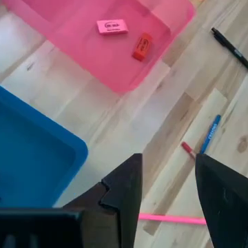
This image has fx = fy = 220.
**Does reaching the pink eraser at (x=112, y=25) mean moving the hand left or right?**
left

**from the fingertips, is the red eraser at (x=142, y=47) under 7.7 in away**
no

**Along the approach axis only, how far from the fingertips to the pink eraser at (x=112, y=25)?**
12.3 in

